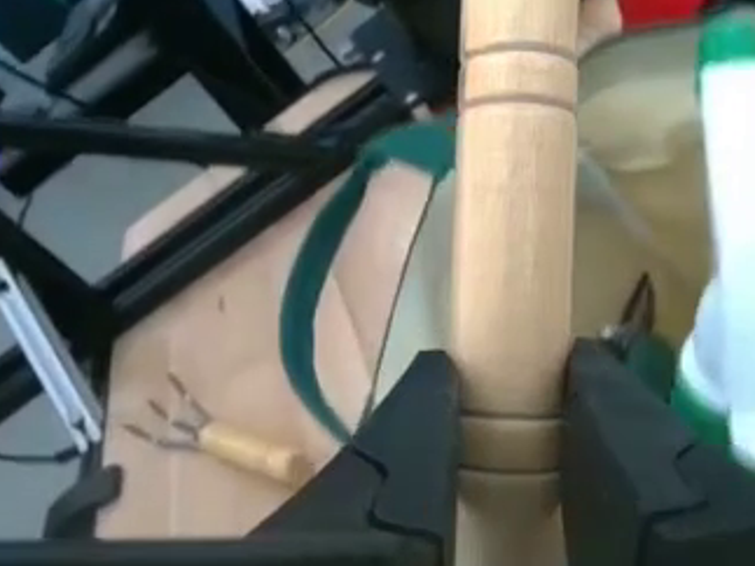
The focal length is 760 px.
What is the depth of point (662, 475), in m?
0.068
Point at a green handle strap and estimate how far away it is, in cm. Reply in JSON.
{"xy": [414, 146], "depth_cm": 24.5}
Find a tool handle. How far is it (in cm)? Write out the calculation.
Position in the image: (517, 87)
Edge pixels: (455, 230), (572, 234)
Size in the image = √((572 − 455)² + (234 − 230)²) = 117 px
Real size ≈ 1.6 cm
Distance from the camera = focal length × real size ÷ size in the image = 760 × 1.6 ÷ 117 = 10.4 cm
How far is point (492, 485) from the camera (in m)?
0.099
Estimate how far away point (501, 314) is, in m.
0.099
